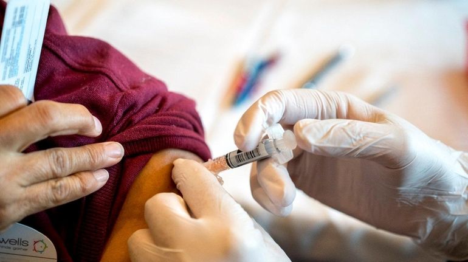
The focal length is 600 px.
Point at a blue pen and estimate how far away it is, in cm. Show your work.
Location: (253, 78)
Endpoints: (234, 105), (275, 55)
Size in pixels = √((275 - 234)² + (105 - 55)²) = 65 px
Physical size ≈ 7.3 cm
Distance = focal length × physical size / size in pixels = 600 × 7.3 / 65 = 67.4 cm
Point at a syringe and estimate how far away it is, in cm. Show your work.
Location: (262, 151)
Endpoints: (208, 169), (295, 138)
Size in pixels = √((295 - 208)² + (169 - 138)²) = 92 px
Physical size ≈ 7.0 cm
Distance = focal length × physical size / size in pixels = 600 × 7.0 / 92 = 45.7 cm
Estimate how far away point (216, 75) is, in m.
0.671
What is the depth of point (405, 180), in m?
0.477
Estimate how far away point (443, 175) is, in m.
0.479
